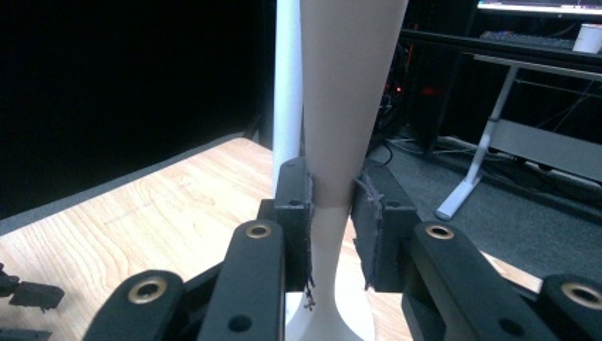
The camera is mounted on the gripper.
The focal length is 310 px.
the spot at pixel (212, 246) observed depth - 0.44 m
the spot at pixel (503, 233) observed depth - 1.38 m
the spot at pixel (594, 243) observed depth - 1.35 m
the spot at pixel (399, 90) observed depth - 2.00 m
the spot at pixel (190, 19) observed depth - 1.23 m
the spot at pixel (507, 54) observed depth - 0.85 m
